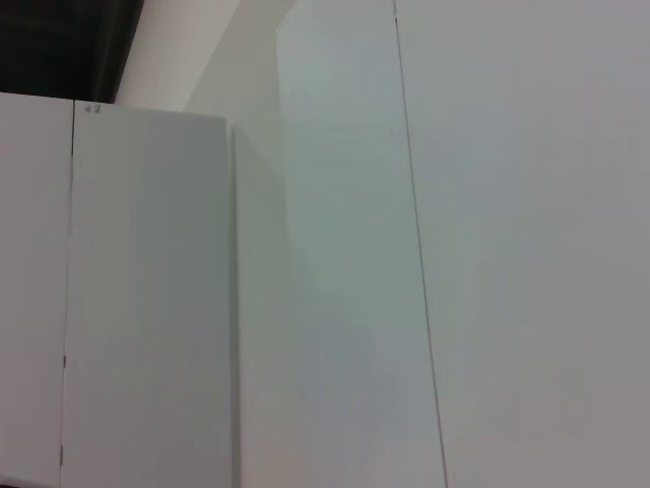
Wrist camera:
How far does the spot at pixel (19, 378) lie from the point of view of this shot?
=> ~143.1 cm
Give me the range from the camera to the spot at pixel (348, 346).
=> ~95.5 cm
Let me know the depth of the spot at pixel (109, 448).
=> ~146.9 cm
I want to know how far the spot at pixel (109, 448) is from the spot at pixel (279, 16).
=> ~106.7 cm
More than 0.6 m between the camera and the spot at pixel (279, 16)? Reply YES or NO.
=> YES
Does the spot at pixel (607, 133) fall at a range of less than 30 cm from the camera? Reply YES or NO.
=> NO
